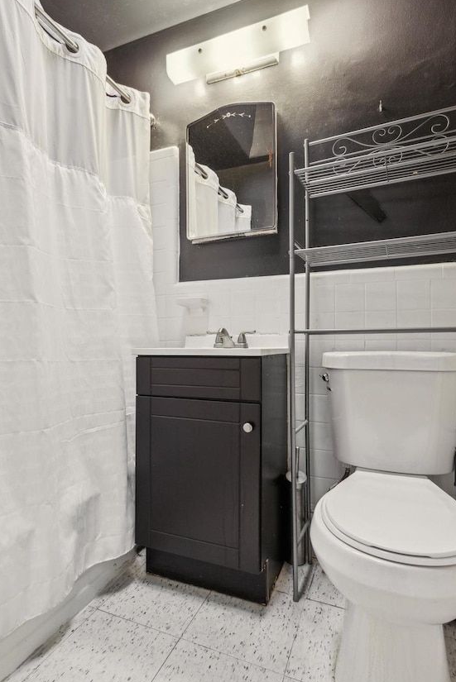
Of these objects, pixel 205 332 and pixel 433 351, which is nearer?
pixel 433 351

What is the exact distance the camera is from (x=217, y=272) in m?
1.76

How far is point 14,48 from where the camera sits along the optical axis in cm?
105

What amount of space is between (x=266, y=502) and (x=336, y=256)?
973 millimetres

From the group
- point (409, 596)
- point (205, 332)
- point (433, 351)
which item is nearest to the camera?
point (409, 596)

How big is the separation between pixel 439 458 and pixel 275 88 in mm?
1640

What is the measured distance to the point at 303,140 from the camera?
64.3 inches

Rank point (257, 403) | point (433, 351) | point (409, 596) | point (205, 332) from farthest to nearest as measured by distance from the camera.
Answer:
point (205, 332) → point (433, 351) → point (257, 403) → point (409, 596)

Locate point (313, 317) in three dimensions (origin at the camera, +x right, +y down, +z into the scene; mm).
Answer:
(359, -98, 1581)

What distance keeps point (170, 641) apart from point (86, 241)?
1.32m

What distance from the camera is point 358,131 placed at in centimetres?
142

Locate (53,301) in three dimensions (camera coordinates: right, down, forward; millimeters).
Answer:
(-548, -122, 1156)

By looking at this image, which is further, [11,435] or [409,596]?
[11,435]

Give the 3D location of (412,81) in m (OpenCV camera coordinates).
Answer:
(0.71, -0.99, 1.49)

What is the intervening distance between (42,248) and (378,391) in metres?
1.17

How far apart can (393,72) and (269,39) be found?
544 mm

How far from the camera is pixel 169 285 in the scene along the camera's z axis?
1.84 meters

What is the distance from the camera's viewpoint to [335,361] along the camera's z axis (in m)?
1.31

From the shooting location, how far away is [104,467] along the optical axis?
1.28 metres

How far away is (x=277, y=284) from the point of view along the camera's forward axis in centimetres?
163

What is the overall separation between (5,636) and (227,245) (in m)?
1.59

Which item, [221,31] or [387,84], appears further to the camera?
[221,31]

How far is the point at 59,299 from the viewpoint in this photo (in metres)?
1.19
